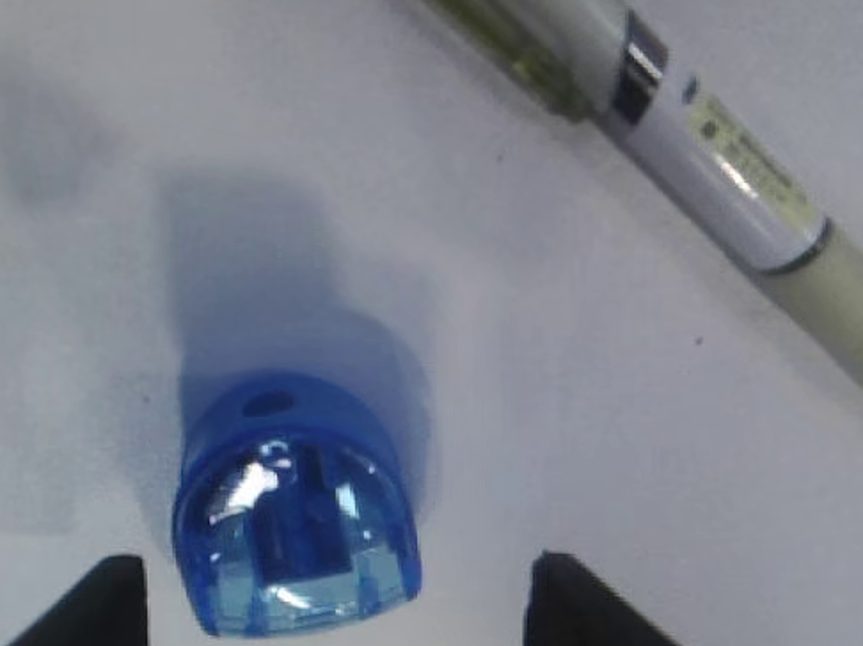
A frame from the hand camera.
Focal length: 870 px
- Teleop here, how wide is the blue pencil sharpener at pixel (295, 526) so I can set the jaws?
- ~1.3 in
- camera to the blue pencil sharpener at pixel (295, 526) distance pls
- ~5.0 in
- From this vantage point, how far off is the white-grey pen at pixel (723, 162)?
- ~4.5 in
